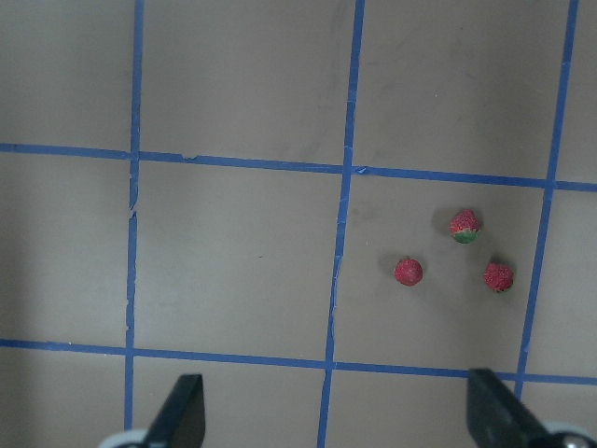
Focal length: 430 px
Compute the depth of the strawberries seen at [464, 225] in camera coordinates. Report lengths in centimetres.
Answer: It's about 48.0 cm away.
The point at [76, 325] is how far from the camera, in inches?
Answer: Estimated at 20.5 in.
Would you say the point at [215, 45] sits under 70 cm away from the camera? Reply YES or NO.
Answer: YES
